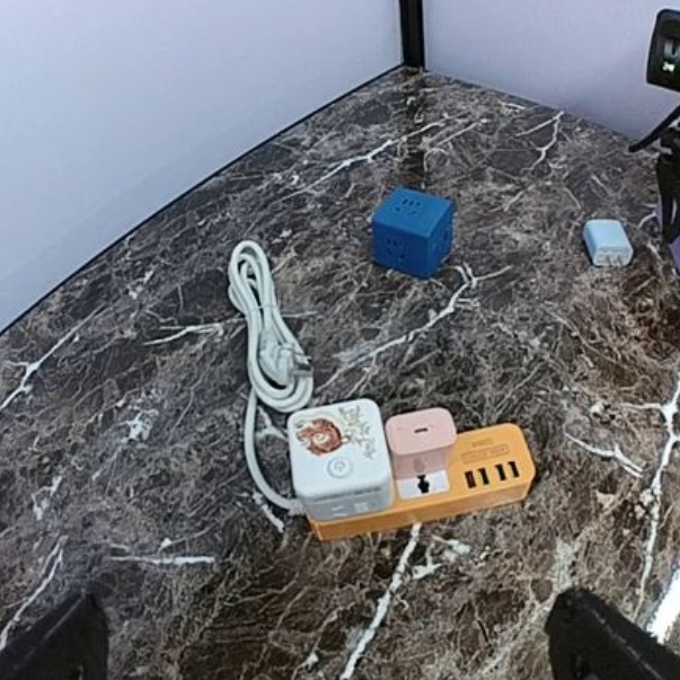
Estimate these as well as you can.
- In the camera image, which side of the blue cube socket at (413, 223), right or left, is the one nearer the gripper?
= left
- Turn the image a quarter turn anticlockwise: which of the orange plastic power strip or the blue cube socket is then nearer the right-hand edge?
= the orange plastic power strip
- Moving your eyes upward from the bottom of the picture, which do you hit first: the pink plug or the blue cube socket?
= the pink plug
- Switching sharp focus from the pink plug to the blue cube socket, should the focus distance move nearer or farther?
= farther
